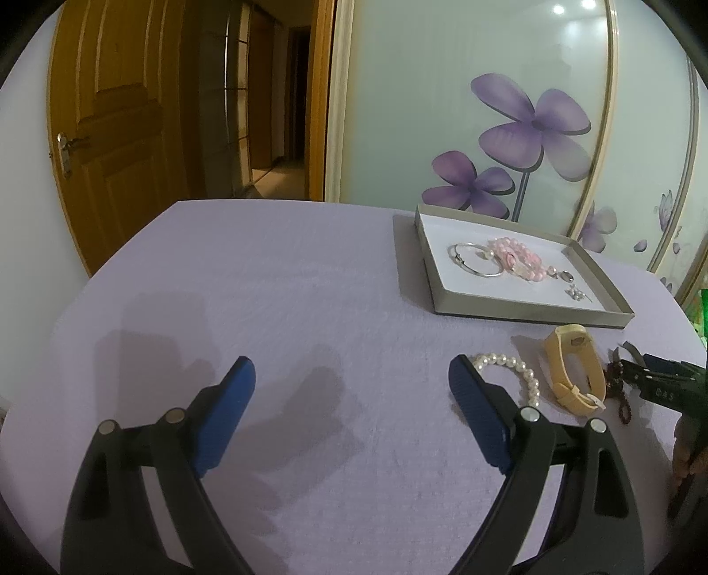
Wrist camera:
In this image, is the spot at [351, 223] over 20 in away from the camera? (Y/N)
N
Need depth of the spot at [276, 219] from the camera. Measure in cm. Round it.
34
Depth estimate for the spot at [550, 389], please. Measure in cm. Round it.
17
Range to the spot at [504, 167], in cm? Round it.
62
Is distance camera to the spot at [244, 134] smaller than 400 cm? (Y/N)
Y
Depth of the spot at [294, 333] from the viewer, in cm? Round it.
20
